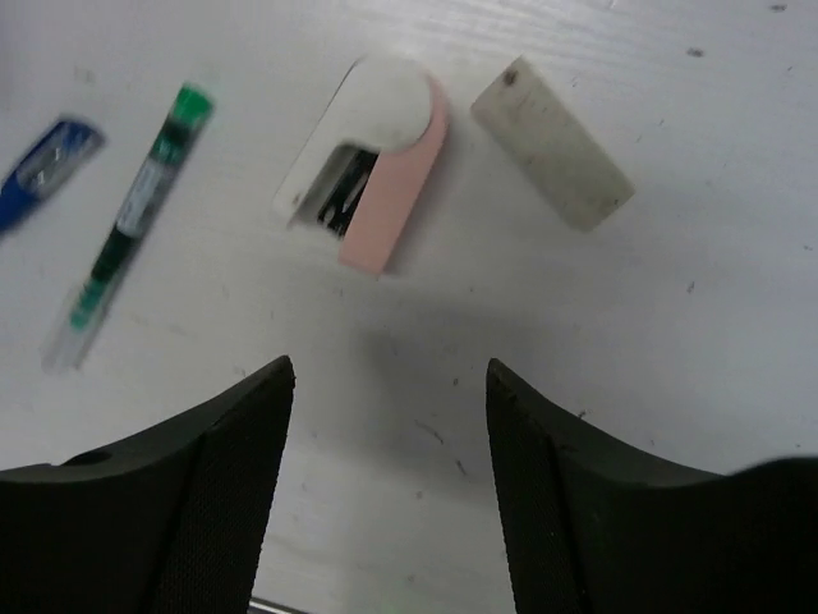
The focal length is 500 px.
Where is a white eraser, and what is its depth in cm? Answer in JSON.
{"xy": [552, 160], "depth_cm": 15.1}
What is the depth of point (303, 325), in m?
0.20
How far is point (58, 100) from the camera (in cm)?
17.6
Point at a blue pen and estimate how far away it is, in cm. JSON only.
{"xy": [42, 165], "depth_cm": 18.1}
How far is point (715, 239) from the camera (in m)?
0.16
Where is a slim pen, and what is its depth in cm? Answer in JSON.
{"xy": [128, 243], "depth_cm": 18.9}
